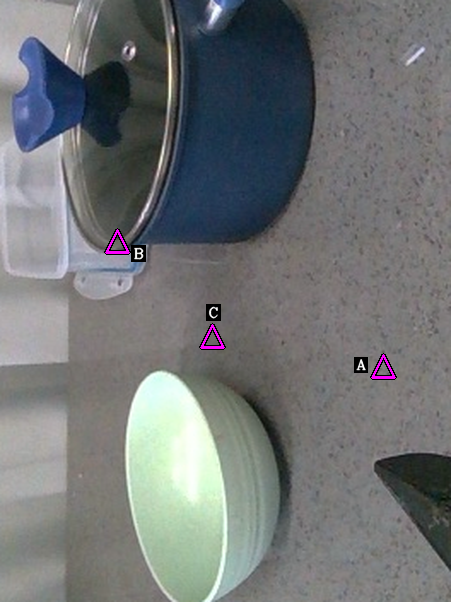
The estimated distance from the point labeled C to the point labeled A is 167 mm.
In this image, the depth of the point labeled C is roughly 468 mm.
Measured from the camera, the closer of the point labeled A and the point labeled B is the point labeled A.
